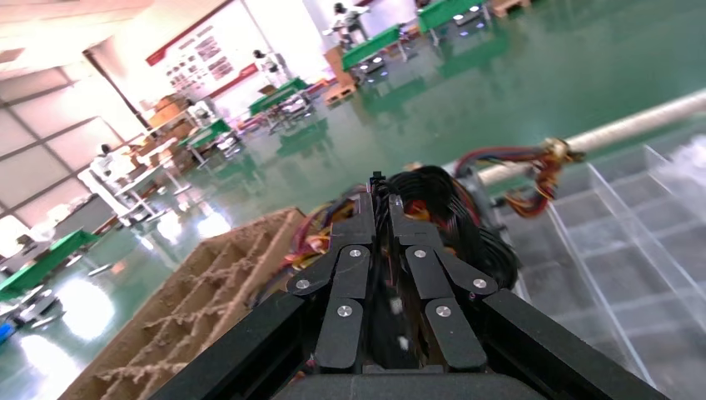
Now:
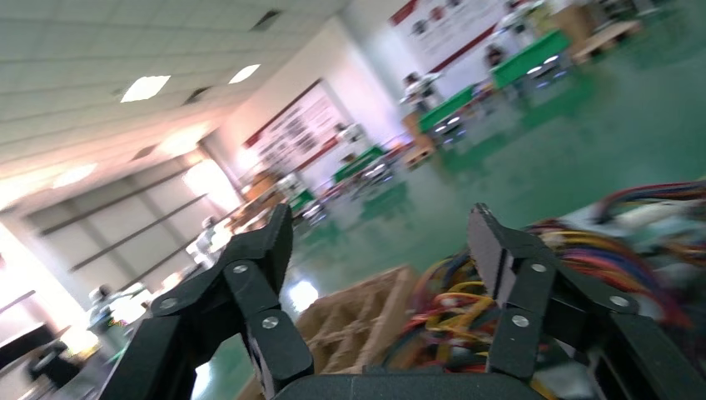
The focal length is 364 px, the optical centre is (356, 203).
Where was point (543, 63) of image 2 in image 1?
[466, 12]
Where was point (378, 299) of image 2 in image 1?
[266, 239]
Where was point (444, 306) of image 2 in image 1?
[313, 247]
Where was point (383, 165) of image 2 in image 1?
[303, 100]
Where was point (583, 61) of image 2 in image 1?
[501, 15]
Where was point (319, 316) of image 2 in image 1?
[210, 253]
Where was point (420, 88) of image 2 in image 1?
[346, 22]
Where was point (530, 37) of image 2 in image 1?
out of view
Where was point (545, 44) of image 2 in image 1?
out of view
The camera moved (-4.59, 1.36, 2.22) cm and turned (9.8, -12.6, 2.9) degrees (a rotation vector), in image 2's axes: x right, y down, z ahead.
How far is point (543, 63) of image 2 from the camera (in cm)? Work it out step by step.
Match in image 1: (466, 12)
Lens distortion: small
With the camera's turn undone = (466, 12) rotated by (-9.8, 12.6, -2.9) degrees = (540, 65)
Disparity in x = 540 - 543 = -3 px, too small to triangulate
Depth ≈ 656.4 cm
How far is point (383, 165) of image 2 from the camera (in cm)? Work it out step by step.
Match in image 1: (303, 100)
Lens distortion: small
With the camera's turn undone = (303, 100) rotated by (-9.8, 12.6, -2.9) degrees = (381, 166)
Disparity in x = 381 - 383 = -2 px, too small to triangulate
Depth ≈ 878.8 cm
